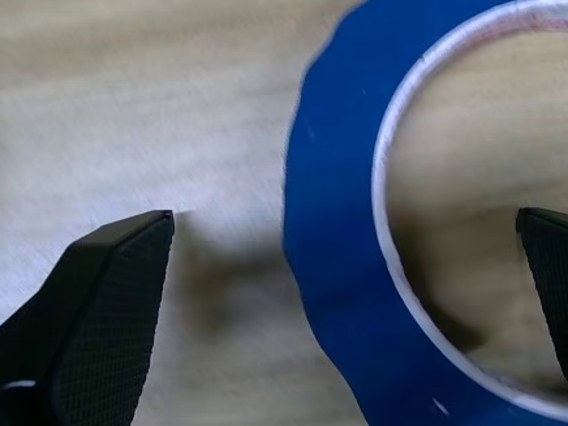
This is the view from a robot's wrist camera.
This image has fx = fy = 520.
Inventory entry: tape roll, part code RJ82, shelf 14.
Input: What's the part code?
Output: The part code is RJ82.
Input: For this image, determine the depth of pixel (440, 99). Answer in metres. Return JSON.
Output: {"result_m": 0.113}
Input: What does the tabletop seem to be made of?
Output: It looks like pale wood or a wood-grain laminate.
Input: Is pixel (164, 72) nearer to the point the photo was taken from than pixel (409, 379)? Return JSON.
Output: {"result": false}
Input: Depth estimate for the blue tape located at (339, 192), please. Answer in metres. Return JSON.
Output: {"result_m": 0.101}
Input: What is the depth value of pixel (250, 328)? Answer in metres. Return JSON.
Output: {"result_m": 0.109}
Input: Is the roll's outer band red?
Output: No, it's blue
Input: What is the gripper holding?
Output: Nothing, its jaws are open
